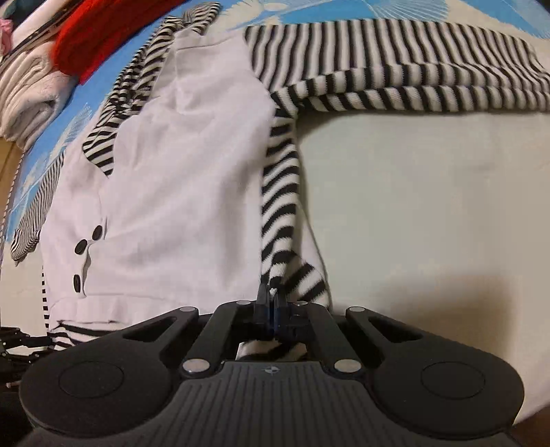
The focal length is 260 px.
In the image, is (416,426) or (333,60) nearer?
(416,426)

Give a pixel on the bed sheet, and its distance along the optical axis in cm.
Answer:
[430,193], 15.5 cm

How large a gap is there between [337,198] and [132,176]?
8.95 inches

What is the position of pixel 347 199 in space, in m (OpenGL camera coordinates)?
(0.053, 0.024, -0.179)

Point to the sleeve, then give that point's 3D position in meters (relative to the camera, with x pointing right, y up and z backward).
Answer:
[395, 76], at (0.098, 0.124, -0.160)

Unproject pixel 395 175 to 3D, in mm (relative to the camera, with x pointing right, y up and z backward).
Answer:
(89, 41, -169)

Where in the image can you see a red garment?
(100,38)

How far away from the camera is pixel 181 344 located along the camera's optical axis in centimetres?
7.2

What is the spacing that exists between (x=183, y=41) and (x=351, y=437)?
403 millimetres

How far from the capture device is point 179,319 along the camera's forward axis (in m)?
0.082

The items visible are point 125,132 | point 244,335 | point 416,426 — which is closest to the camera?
point 416,426

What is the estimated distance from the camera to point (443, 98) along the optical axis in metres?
0.153

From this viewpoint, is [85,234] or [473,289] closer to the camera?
[473,289]

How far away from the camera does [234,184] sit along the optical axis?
0.197 m

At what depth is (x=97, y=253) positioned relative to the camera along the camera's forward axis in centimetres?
24.5

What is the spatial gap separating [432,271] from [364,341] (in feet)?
0.333

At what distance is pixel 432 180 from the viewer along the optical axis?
0.515 ft

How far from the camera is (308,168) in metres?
0.198

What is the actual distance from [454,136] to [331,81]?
0.109 meters

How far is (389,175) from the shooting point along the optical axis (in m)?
0.171
